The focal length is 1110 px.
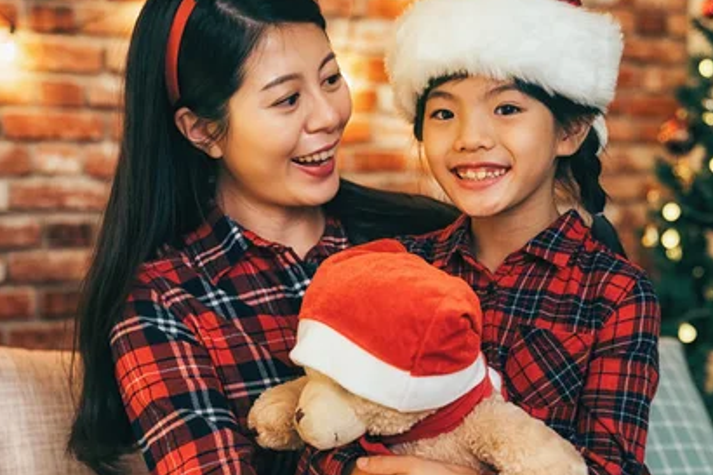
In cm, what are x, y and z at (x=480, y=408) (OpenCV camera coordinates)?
(13, 18, 115)

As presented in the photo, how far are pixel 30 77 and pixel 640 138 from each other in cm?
206

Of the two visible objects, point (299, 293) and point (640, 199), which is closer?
point (299, 293)

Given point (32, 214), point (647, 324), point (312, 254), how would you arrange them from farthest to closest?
point (32, 214) → point (312, 254) → point (647, 324)

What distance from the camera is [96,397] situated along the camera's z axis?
1491 millimetres

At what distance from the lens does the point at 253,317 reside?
1.50 meters

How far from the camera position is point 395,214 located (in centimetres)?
174

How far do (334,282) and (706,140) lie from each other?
2.43m

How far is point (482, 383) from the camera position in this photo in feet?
3.80

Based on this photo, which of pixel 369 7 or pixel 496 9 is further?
pixel 369 7

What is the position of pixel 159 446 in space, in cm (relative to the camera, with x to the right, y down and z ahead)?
(-24, 25, 133)

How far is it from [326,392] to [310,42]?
62cm

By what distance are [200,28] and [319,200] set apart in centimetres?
28

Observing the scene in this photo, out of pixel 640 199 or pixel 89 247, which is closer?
pixel 89 247

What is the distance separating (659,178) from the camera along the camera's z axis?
11.0 feet

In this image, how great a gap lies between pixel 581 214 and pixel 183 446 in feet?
2.17

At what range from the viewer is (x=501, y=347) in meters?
1.36

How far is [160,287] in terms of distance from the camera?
146 cm

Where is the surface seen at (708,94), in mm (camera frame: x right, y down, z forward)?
(1057, -428, 3305)

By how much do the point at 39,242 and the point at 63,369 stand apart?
1.16 metres

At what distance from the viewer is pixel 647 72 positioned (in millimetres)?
3827

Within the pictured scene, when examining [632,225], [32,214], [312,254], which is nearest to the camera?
[312,254]

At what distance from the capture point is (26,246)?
2834 mm
